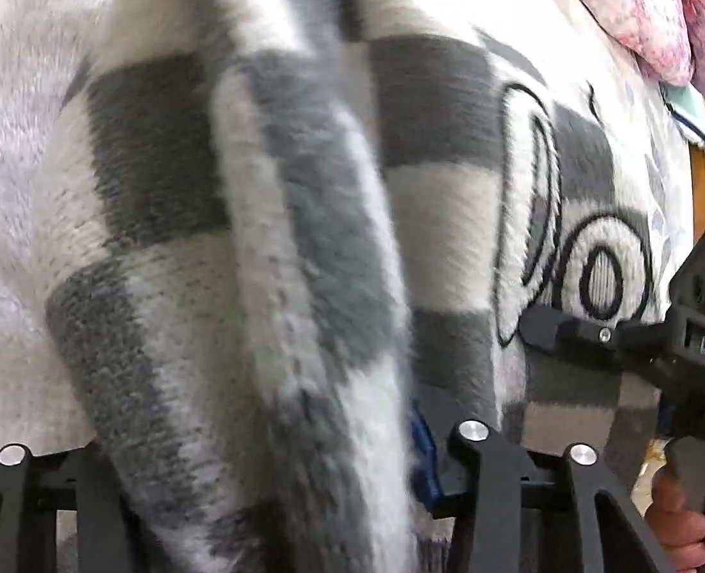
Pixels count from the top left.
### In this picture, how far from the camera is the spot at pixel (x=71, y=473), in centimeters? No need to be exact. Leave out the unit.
6

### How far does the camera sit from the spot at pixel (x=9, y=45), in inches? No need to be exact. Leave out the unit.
5

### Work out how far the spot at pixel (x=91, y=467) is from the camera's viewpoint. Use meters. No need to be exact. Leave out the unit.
0.06

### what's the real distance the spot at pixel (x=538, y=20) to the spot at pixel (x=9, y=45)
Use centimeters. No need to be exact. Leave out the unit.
65

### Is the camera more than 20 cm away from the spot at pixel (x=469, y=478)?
No

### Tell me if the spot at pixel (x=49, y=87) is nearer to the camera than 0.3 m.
Yes

